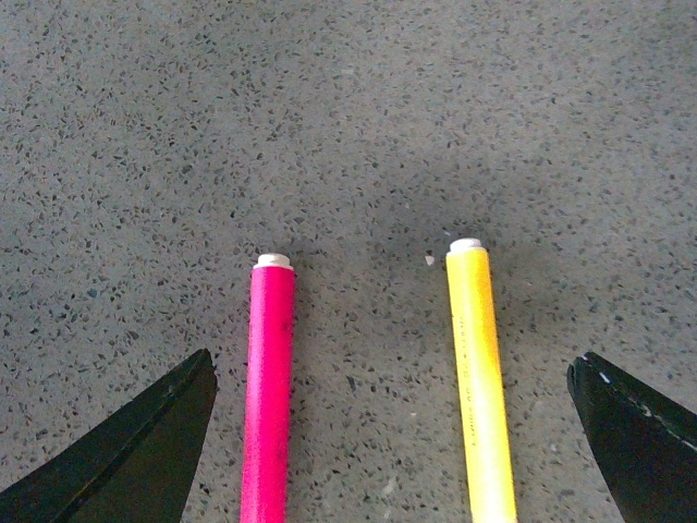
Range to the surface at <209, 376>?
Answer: 9.9 centimeters
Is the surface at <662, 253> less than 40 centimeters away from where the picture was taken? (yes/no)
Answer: yes
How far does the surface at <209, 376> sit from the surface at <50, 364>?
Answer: 10.1 centimeters
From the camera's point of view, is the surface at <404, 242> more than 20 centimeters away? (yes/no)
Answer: no
